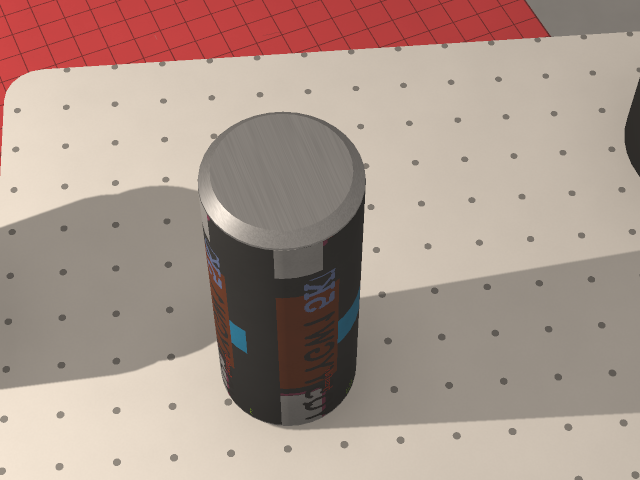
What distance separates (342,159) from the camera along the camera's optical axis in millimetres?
433

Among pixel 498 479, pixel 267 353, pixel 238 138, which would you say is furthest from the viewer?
pixel 498 479

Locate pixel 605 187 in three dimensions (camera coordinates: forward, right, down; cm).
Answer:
(59.1, 12.3, -2.3)

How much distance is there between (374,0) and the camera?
2.135 ft

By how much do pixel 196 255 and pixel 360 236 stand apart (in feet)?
0.46

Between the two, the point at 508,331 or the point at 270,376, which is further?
the point at 508,331

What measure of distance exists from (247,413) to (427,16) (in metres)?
0.22

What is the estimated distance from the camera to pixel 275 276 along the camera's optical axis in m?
0.43

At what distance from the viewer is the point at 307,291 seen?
443 mm

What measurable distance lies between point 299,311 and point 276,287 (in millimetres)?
18

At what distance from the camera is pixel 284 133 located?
43.8 centimetres

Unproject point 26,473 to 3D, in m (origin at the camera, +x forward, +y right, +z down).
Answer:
(0.519, -0.111, 0.088)

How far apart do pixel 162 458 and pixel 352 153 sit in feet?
0.52

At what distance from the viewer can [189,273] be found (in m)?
0.57

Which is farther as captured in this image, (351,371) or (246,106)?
(246,106)

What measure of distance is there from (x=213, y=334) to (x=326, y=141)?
14.1cm

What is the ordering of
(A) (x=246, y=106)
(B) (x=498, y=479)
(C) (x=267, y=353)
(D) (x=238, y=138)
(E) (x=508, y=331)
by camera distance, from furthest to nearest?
1. (A) (x=246, y=106)
2. (E) (x=508, y=331)
3. (B) (x=498, y=479)
4. (C) (x=267, y=353)
5. (D) (x=238, y=138)

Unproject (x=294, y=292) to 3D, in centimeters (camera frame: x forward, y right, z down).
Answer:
(44.2, -0.8, 1.7)

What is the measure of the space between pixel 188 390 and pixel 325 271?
0.405ft

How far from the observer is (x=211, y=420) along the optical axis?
20.89 inches

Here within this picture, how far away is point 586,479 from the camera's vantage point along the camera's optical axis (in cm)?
51.8

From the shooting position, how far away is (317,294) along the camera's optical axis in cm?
44.7
